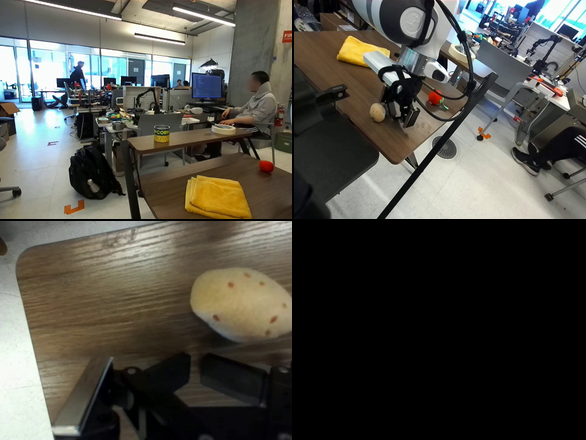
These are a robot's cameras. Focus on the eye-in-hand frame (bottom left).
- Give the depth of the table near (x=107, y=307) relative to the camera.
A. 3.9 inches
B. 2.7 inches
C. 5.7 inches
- C
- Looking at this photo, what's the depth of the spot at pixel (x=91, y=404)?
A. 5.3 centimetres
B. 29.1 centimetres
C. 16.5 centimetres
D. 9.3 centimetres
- D
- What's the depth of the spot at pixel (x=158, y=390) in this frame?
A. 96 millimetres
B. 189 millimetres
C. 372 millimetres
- A
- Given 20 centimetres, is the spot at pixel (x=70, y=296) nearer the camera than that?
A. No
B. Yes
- B
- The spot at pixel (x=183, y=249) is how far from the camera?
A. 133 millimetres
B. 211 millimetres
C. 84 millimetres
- A
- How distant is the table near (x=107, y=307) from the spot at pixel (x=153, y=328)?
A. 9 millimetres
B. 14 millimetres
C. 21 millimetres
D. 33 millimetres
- D
